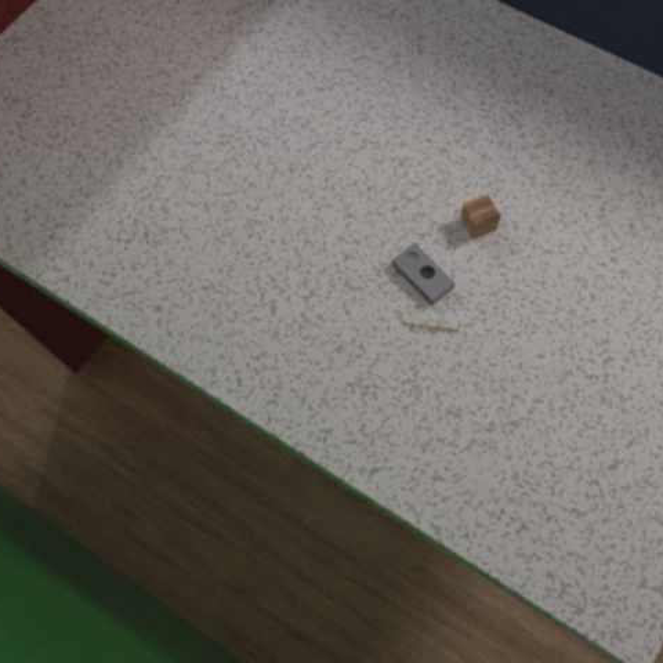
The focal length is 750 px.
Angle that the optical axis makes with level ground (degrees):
67
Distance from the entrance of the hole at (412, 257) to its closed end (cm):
0.3
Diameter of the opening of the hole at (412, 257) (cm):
1.3
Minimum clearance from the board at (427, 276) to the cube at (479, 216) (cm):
5.8
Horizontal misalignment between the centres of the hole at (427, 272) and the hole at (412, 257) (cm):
2.5
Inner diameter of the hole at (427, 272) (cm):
1.7
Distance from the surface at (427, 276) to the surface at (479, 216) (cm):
9.0
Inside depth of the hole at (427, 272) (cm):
1.2
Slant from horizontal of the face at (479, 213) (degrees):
1
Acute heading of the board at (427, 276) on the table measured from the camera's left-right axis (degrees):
50
